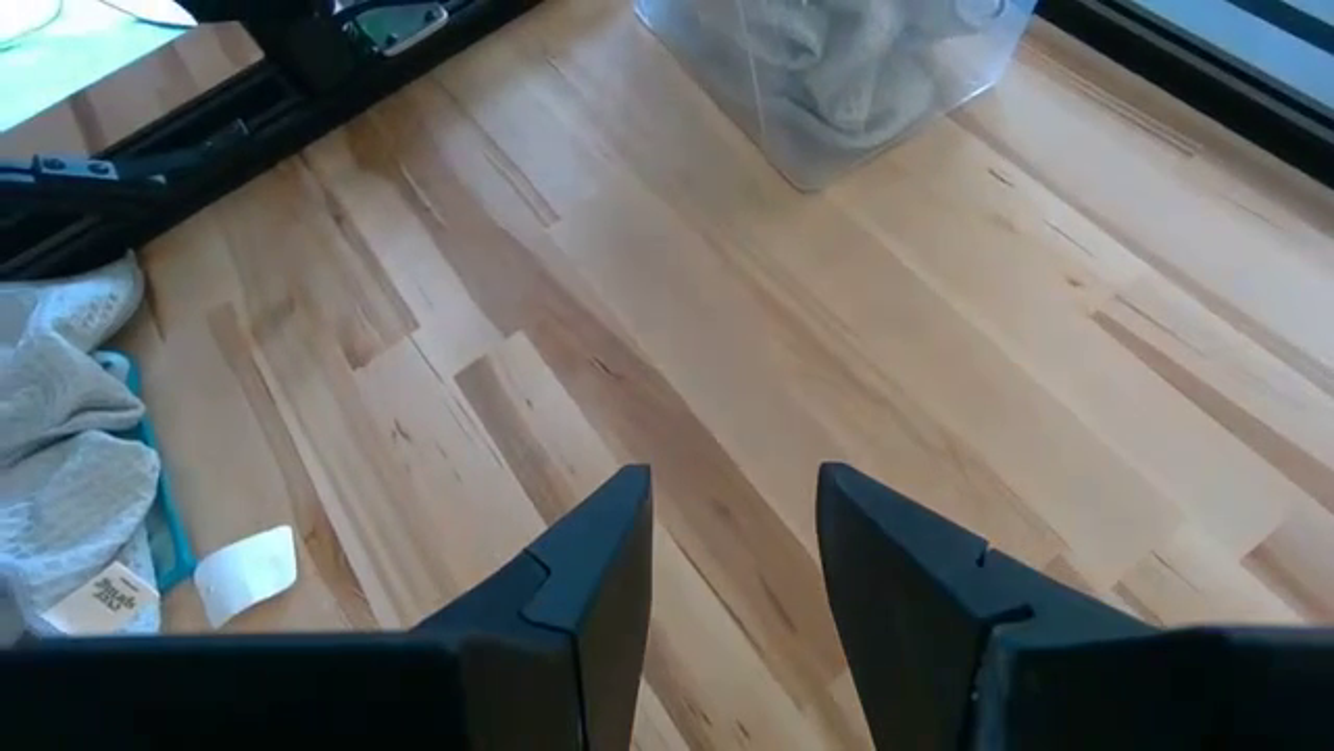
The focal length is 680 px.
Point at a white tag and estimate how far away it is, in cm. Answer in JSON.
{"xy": [105, 603], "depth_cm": 29.6}
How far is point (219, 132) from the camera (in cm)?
43.4
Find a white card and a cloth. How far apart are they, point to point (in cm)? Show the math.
White card: at (246, 572), depth ≈ 32.2 cm
Cloth: at (76, 472), depth ≈ 31.6 cm
Offset in the image plane ≈ 9.1 cm
Depth offset = 32.2 - 31.6 = 0.6 cm
Total distance = √(offset in the image plane² + depth offset²) = √(9.1² + 0.6²) = 9.1 cm
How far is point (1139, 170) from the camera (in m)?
0.354
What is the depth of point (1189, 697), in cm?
3.8
